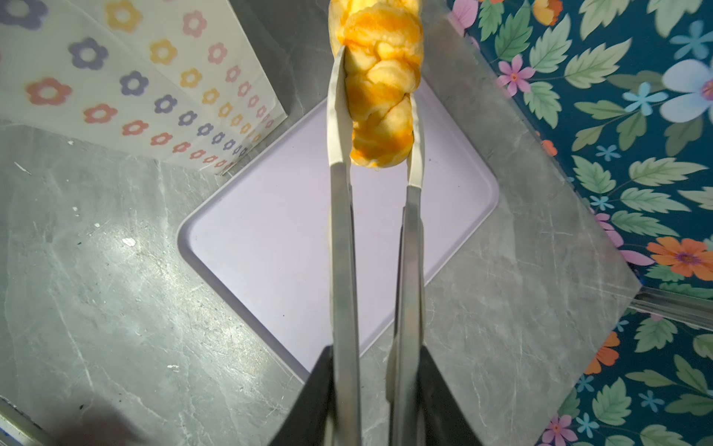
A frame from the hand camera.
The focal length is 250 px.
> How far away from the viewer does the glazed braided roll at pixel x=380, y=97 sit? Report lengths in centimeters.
13.8 cm
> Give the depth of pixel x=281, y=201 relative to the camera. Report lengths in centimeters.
32.5 cm
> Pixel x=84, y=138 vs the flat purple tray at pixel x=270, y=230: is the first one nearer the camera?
Yes
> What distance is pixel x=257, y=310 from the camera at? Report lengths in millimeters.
318 mm
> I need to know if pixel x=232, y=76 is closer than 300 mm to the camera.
Yes
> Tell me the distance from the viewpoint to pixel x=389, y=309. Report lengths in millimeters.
355 mm
